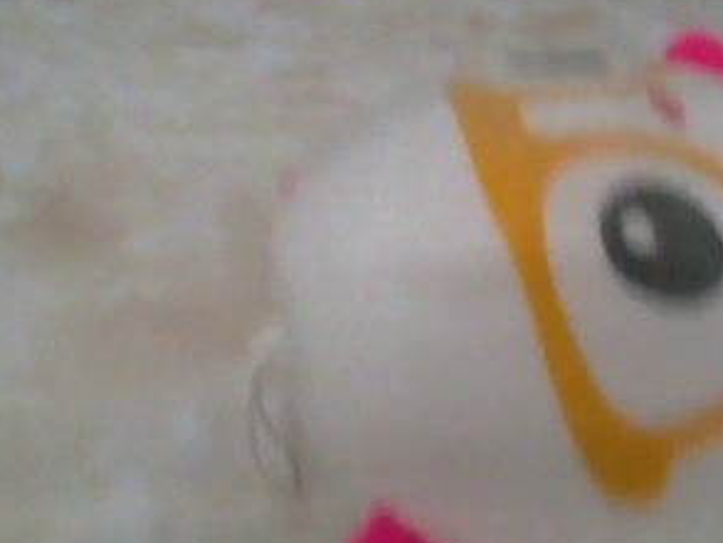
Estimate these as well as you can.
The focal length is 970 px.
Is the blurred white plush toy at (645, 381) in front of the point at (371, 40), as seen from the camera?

Yep.

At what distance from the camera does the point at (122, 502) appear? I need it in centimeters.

Around 20.8 cm.

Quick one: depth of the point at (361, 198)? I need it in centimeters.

Around 15.9 cm.

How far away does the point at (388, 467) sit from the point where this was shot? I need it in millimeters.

Around 146 mm.

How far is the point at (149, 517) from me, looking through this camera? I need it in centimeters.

Around 20.5 cm.

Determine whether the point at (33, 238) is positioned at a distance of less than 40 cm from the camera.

Yep.

